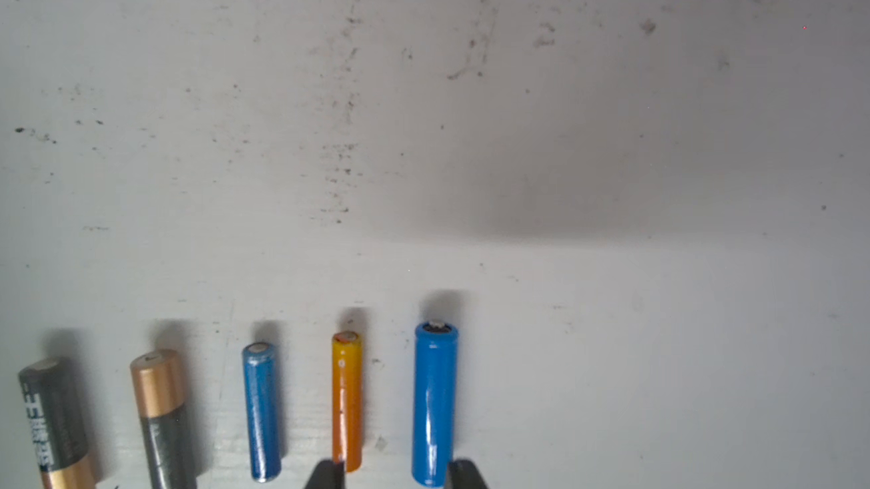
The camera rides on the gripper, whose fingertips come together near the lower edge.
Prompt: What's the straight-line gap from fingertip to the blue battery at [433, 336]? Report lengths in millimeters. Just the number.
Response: 52

